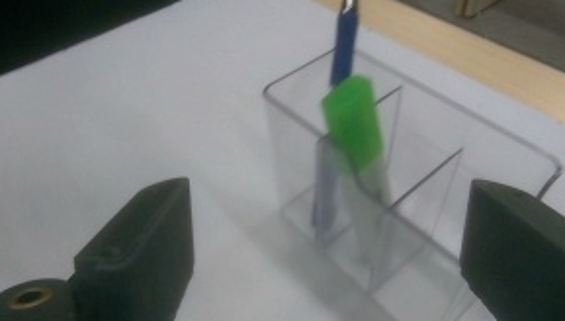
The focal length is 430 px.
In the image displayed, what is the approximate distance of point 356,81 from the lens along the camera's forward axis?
17.9cm

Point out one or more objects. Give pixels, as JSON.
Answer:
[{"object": "holder", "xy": [423, 226]}]

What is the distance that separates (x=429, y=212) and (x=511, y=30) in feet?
5.566

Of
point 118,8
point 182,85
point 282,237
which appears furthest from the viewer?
point 118,8

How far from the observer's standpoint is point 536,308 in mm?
74

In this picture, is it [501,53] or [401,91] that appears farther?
[501,53]

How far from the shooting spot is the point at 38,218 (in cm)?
29.5

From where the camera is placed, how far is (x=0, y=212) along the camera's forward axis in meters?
0.300

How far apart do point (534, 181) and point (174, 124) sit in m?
0.266

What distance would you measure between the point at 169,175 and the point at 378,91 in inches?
6.56

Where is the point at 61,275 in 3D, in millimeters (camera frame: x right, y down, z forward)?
(-138, 72, 263)

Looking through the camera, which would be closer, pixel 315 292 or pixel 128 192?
pixel 315 292

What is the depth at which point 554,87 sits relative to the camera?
39.3 cm

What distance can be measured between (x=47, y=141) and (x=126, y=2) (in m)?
0.592

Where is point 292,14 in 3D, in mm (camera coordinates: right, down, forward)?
(11, -158, 467)

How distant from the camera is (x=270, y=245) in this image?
0.884ft

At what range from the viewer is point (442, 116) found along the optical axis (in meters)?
0.210

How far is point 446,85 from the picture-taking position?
0.370 m
